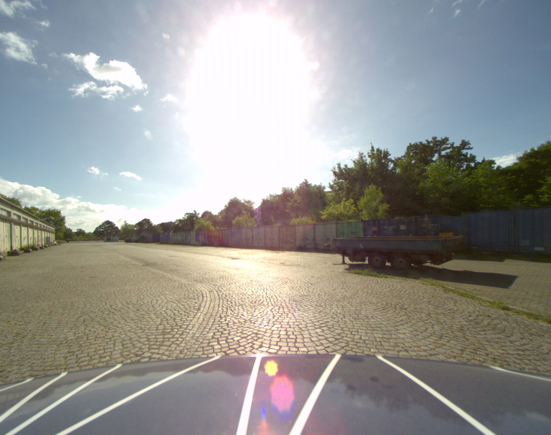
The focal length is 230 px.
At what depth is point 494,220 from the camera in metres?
14.1

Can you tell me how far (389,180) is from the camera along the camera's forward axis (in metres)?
36.0

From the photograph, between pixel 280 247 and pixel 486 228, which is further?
pixel 280 247

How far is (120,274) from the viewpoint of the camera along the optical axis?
33.7 feet

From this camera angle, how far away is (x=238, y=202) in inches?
2851

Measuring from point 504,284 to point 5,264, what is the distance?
2511 cm

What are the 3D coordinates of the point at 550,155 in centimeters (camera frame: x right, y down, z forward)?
(4912, -1085, 4673)

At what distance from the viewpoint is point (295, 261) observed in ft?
50.3

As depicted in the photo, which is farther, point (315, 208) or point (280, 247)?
point (315, 208)

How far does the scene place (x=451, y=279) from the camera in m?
8.82

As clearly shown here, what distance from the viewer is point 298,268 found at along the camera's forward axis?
12403mm

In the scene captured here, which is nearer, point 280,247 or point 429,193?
point 280,247

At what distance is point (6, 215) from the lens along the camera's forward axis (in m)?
24.8

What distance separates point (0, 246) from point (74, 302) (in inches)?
1112

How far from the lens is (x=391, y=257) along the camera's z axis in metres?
10.6

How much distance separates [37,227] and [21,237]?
15.0 metres

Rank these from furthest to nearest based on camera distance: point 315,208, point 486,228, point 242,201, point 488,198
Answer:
1. point 242,201
2. point 315,208
3. point 488,198
4. point 486,228

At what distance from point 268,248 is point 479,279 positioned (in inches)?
776

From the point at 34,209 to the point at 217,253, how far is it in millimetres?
90556

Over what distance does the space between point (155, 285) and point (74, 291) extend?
7.58ft

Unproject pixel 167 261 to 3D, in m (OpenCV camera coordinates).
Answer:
(-7.58, 3.09, 15.52)

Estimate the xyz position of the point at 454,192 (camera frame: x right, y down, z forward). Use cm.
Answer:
(2466, -332, 3478)

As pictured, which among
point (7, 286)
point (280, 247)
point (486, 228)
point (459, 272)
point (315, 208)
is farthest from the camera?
point (315, 208)
